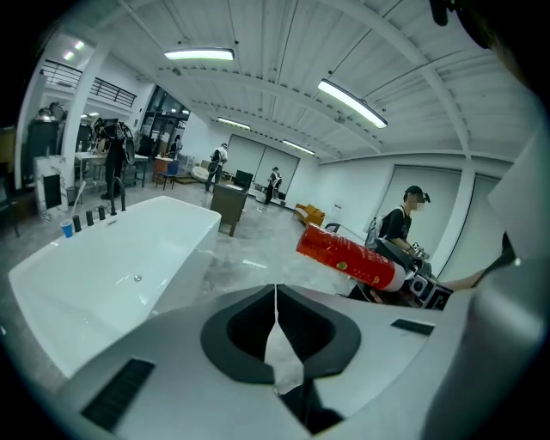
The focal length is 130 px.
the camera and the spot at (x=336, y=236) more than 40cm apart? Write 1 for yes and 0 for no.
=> 0
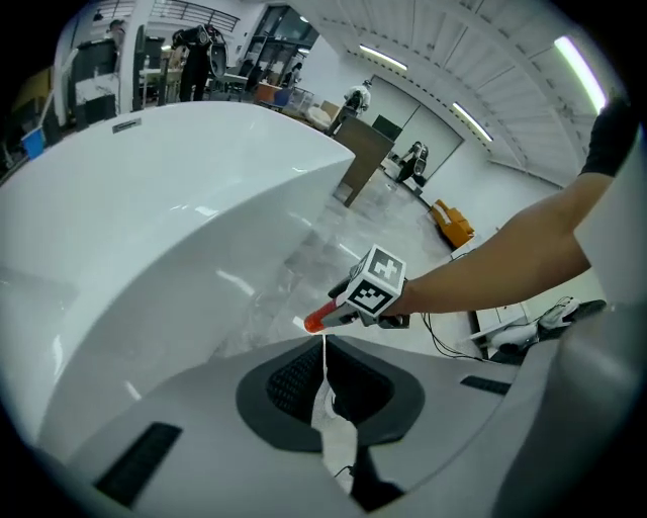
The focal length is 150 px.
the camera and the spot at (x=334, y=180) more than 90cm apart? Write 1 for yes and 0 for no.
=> 0
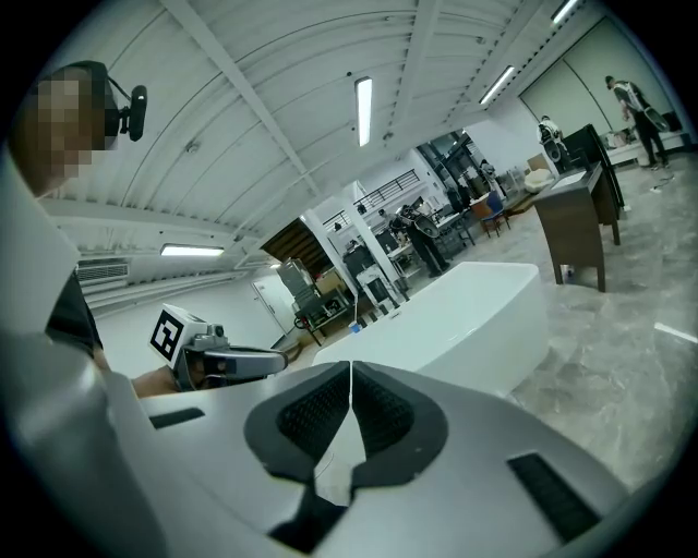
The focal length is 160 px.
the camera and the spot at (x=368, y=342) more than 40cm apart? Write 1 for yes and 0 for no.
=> 1
